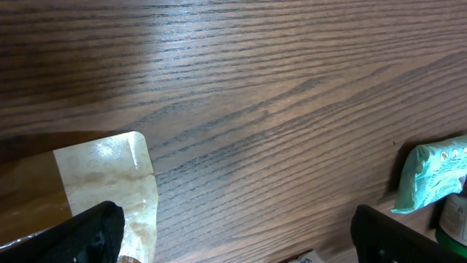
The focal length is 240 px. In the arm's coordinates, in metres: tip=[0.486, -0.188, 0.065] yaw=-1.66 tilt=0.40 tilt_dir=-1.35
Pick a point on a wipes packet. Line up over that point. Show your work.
Wipes packet: at (435, 166)
Going straight down, the gripper lands at: (193, 150)
Offset right in the image ≈ 0.228 m
Offset up in the image ≈ -0.042 m
Image right, in the arm's axes = (cos(yaw), sin(yaw)) = (cos(-1.66), sin(-1.66)) = (-0.089, -0.996)
Image up, in the arm's axes = (-sin(yaw), cos(yaw)) = (0.996, -0.089)
Move = offset right × image right + offset up × image up = 0.228 × (-0.089, -0.996) + (-0.042) × (0.996, -0.089) = (-0.062, -0.223) m
Target = tip + move = (0.486, -0.188) + (-0.062, -0.223) = (0.424, -0.411) m
Length of the move = √((-0.062)² + (-0.223)²) = 0.231 m
Lined up before the move (within 0.02 m)? 0.231 ≥ 0.02, so no
